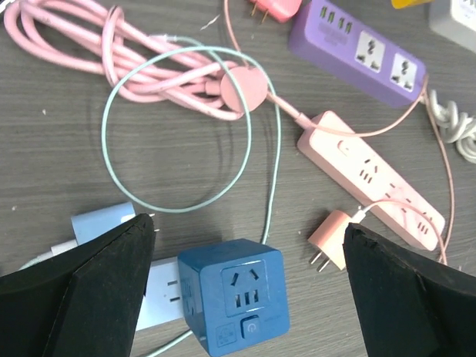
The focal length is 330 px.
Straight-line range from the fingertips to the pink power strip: 201 mm.
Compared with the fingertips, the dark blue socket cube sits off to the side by 12 mm left.
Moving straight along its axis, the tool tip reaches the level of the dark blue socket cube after 7 mm.
